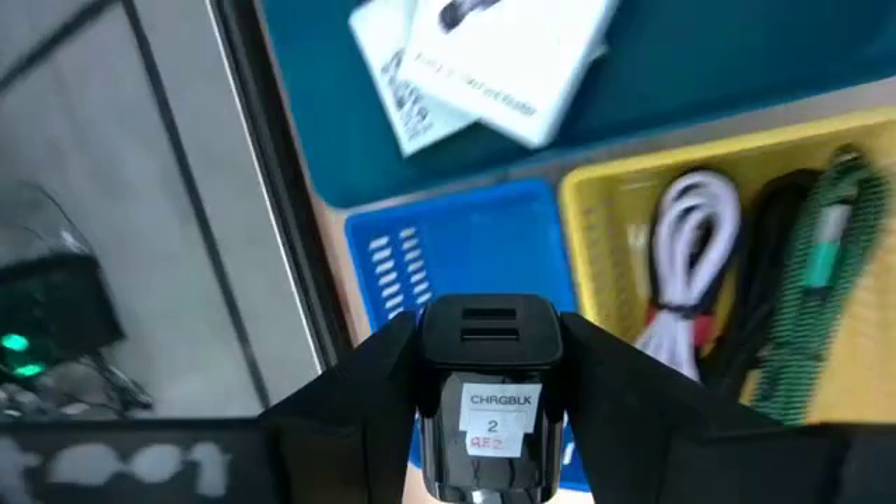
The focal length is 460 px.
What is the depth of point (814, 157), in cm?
16.5
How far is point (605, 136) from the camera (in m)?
0.220
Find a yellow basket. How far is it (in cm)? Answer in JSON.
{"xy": [611, 191], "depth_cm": 20.6}
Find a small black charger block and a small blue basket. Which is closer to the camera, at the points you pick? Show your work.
Small black charger block: pixel (490, 399), depth: about 8.7 cm
Small blue basket: pixel (471, 242), depth: about 27.1 cm
Comparison: 8.7 < 27.1
Closer to the camera: small black charger block
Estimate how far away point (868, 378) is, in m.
0.201
